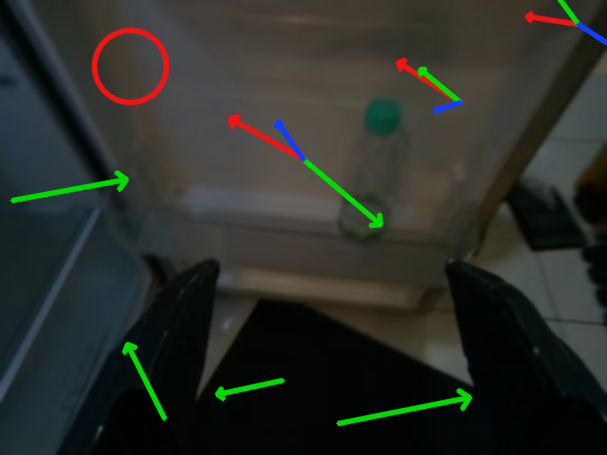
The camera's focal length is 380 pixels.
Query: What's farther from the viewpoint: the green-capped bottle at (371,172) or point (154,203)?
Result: point (154,203)
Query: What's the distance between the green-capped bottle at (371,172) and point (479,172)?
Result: ~12.9 centimetres
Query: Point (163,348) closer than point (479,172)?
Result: yes
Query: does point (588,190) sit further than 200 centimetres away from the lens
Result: no
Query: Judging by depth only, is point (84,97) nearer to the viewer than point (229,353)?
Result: yes
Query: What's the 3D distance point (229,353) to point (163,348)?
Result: ~73.1 centimetres
